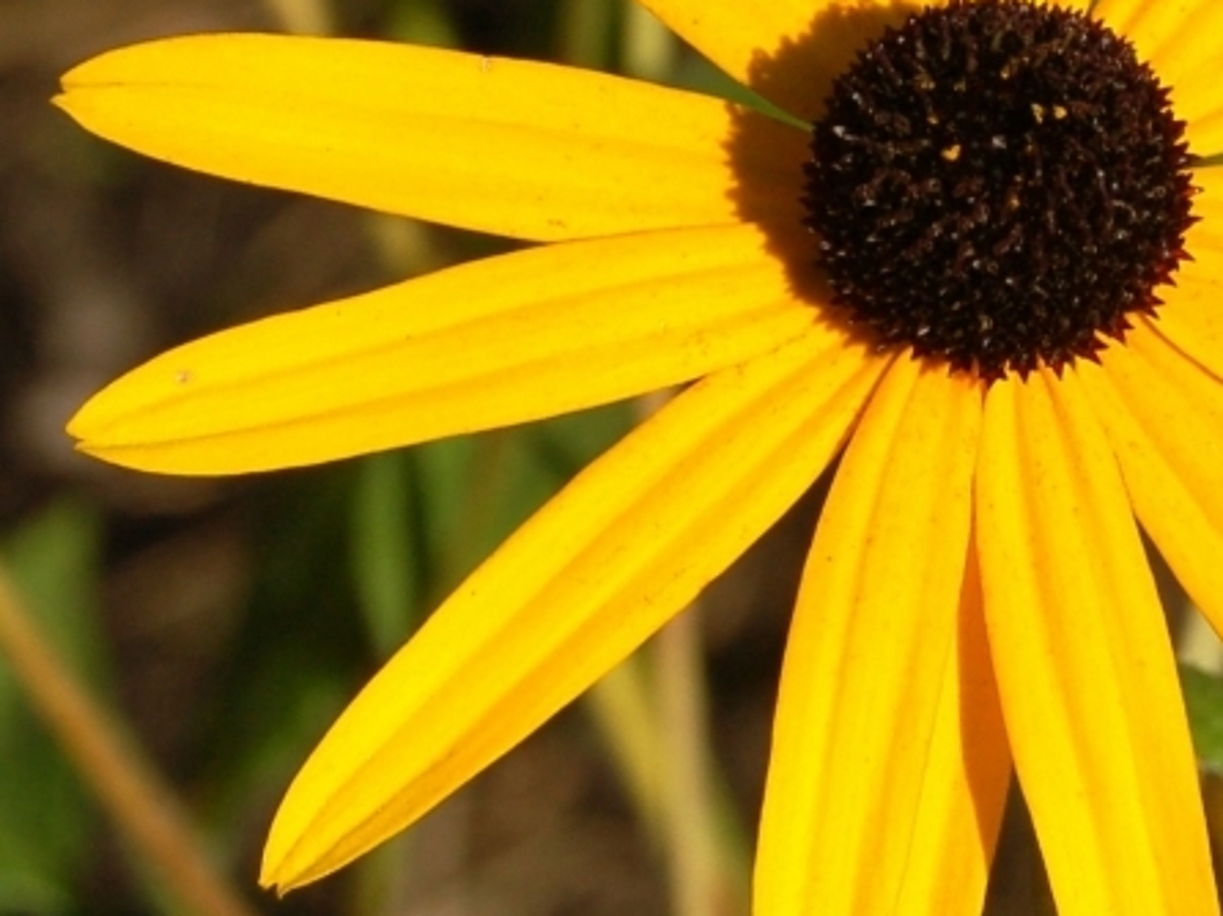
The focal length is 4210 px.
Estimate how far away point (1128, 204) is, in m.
0.159
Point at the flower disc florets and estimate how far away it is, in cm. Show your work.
Position in the image: (999, 185)
Edges: (804, 198), (1188, 174)
Apparent size = √((1188 − 804)² + (198 − 174)²) = 385 px
True size ≈ 1.4 cm
Distance from the camera = focal length × true size / apparent size = 4210 × 1.4 / 385 = 15.3 cm
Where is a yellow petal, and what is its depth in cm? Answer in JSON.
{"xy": [1103, 752], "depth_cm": 14.7}
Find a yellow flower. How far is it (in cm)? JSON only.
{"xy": [996, 283], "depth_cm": 15.8}
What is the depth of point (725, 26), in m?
0.161
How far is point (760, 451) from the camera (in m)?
0.154
